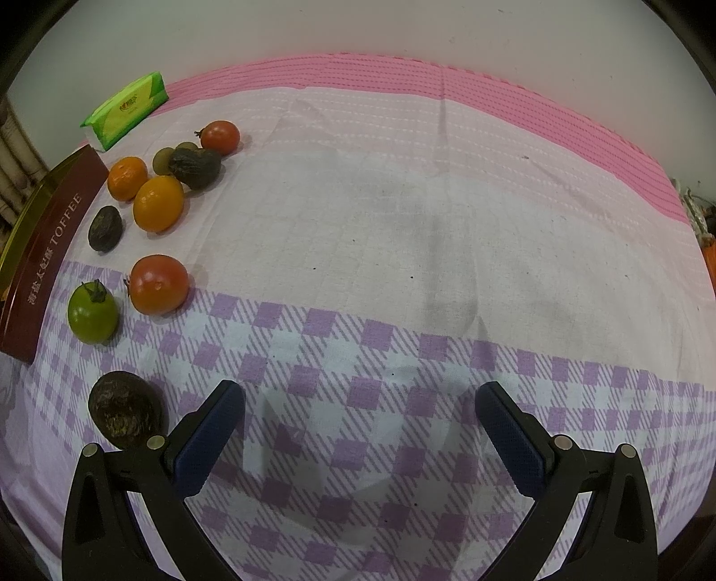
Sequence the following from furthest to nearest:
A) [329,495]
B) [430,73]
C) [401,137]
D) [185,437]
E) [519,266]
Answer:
1. [430,73]
2. [401,137]
3. [519,266]
4. [329,495]
5. [185,437]

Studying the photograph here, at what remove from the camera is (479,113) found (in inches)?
8.29

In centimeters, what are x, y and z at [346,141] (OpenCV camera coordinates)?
(-1.0, -12.2, 18.2)

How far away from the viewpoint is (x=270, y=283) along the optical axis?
13.5 cm

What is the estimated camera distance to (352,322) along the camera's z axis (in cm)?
12.6

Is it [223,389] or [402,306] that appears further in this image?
[402,306]

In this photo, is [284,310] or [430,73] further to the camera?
[430,73]

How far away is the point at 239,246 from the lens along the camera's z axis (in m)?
0.14

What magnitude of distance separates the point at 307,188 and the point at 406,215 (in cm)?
6.4

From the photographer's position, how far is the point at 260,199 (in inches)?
6.22

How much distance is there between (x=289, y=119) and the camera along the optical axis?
0.652 feet

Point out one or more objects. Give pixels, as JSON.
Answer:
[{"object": "green tomato", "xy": [91, 311]}]

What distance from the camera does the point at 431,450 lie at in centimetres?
10.3

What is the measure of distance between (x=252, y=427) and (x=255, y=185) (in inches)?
5.81

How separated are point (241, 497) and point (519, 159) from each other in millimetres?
296

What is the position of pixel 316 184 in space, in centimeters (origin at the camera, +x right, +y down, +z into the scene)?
(-2.7, -7.5, 16.2)

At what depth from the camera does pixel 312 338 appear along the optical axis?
0.12 metres
